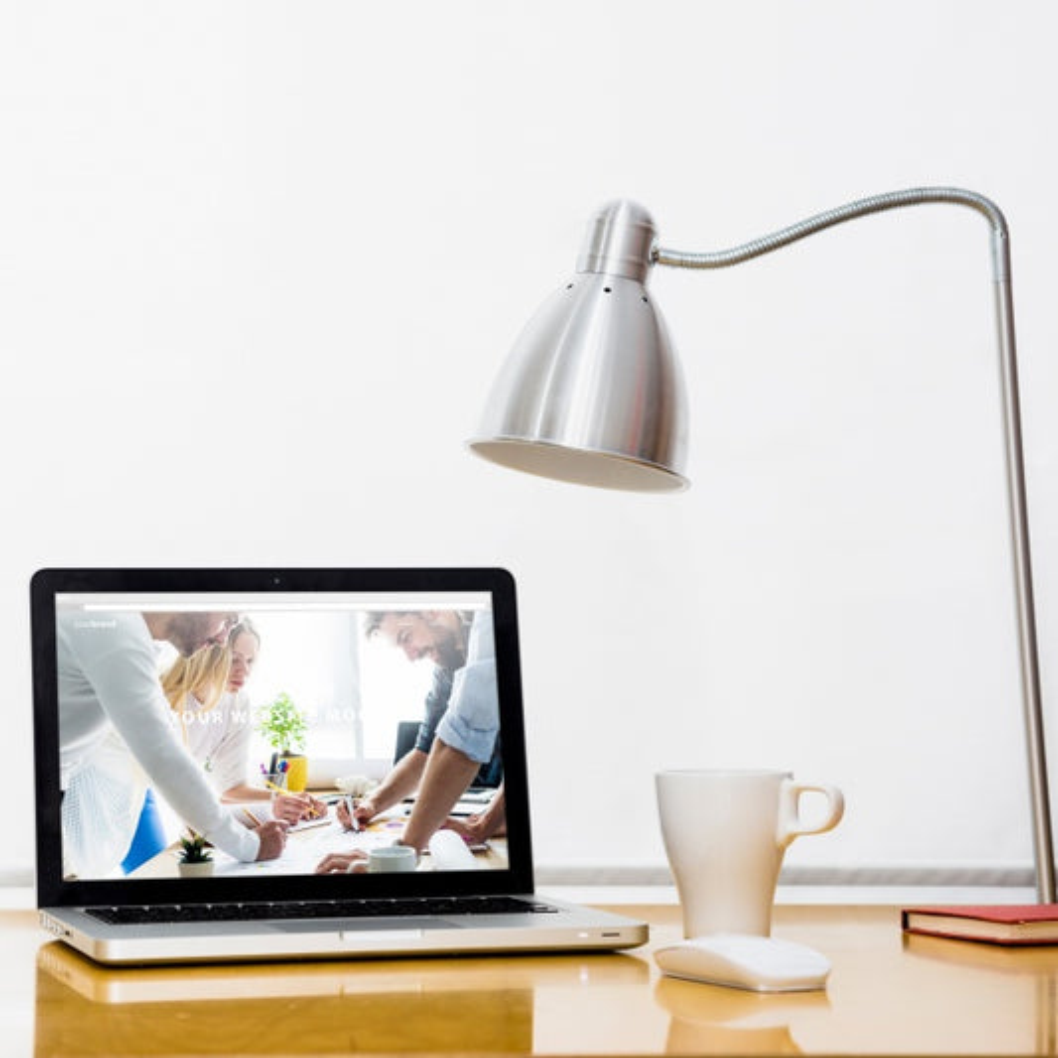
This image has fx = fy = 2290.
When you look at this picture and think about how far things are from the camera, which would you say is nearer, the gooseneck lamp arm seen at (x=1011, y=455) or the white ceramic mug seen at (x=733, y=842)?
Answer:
It's the white ceramic mug.
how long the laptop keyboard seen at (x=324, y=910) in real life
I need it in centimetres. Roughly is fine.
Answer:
It measures roughly 28 cm.
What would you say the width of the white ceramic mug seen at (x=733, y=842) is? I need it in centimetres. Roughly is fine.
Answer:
Around 11 cm across.
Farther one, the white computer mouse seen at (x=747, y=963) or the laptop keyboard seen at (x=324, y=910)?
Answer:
Probably the laptop keyboard.
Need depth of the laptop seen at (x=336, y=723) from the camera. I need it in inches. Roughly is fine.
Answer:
Depth: 59 in.
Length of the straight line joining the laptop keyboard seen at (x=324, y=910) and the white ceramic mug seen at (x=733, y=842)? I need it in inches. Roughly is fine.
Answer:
Best guess: 10 in.
